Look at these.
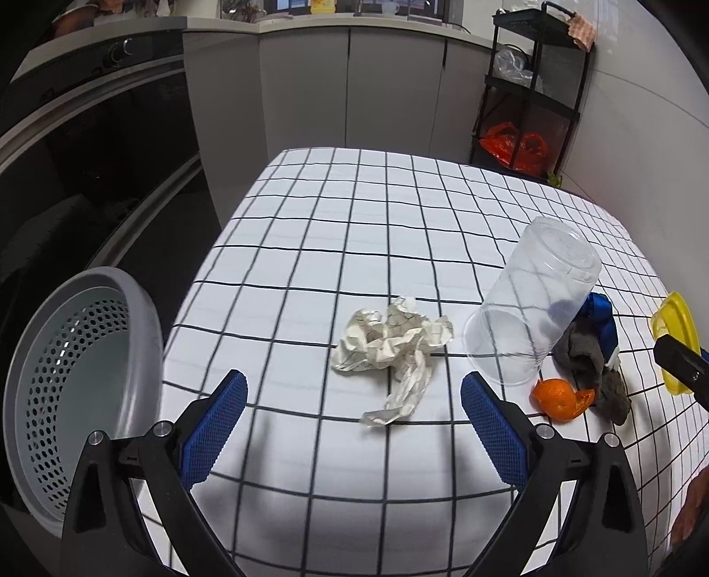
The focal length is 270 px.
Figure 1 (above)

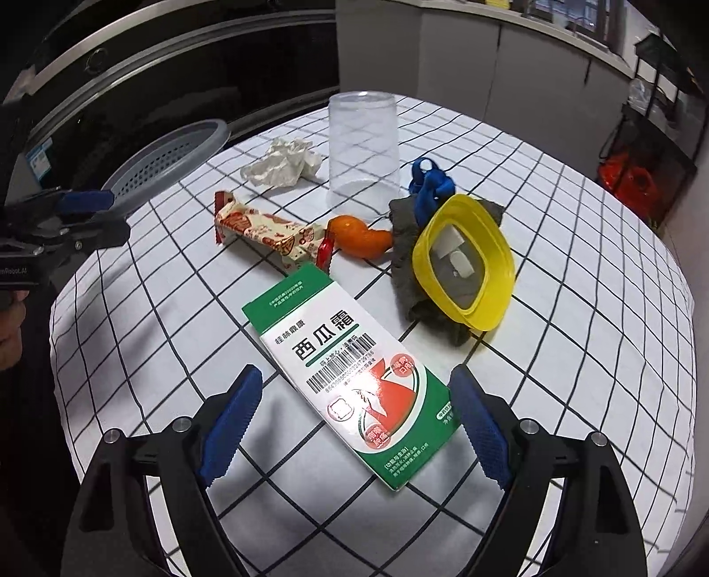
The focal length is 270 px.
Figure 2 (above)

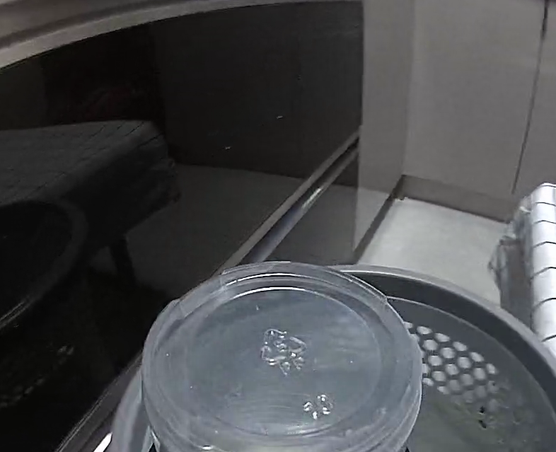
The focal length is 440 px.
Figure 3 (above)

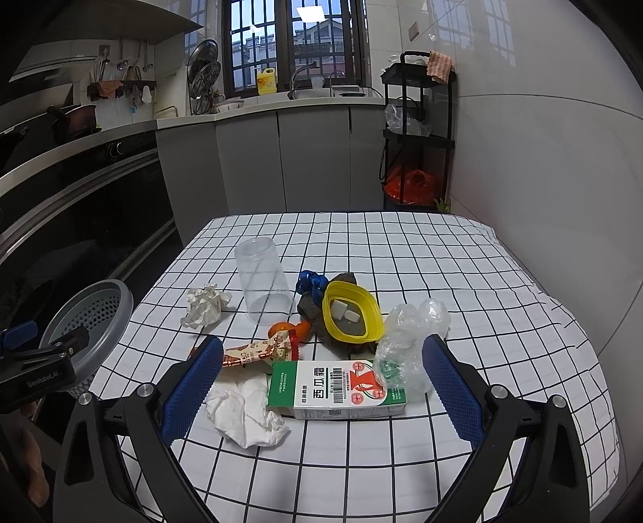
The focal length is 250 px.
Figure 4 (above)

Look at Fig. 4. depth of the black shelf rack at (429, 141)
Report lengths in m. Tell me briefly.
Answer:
Roughly 0.741 m from the viewpoint.
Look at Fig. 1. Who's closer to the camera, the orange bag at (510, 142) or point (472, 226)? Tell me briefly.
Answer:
I'd say point (472, 226).
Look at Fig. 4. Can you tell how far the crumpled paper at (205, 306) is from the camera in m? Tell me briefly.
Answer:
About 0.295 m from the camera.
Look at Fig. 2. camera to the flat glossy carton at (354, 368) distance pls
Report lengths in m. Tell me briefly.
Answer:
I'd say 0.123 m.
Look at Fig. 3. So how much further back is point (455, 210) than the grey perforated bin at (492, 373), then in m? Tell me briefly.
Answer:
About 1.043 m.
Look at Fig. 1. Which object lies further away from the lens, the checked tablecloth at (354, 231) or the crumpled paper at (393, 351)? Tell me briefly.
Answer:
The checked tablecloth is the farther one.
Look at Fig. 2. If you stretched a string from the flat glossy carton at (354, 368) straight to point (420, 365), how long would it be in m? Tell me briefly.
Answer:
Just about 0.031 m.
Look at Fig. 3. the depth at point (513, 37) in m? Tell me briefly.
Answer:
Estimated at 0.975 m.
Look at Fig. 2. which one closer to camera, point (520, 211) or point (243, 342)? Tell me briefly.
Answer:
Point (243, 342), it seems.
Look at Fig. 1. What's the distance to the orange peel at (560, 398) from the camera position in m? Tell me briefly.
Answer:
0.129 m, roughly.
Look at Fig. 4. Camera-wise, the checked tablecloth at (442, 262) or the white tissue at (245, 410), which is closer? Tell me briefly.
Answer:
The white tissue.
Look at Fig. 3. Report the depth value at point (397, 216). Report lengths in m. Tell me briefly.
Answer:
Its depth is about 1.261 m.
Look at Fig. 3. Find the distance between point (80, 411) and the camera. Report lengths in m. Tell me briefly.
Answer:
Its depth is about 0.280 m.
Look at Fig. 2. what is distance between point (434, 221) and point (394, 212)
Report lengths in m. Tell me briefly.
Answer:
I get 0.039 m.
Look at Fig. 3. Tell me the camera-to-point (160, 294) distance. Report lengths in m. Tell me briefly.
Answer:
0.354 m.
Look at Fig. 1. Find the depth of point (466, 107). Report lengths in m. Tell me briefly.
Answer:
It's 0.822 m away.
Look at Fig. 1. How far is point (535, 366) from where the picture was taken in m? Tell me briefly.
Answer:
The camera is 0.147 m from point (535, 366).
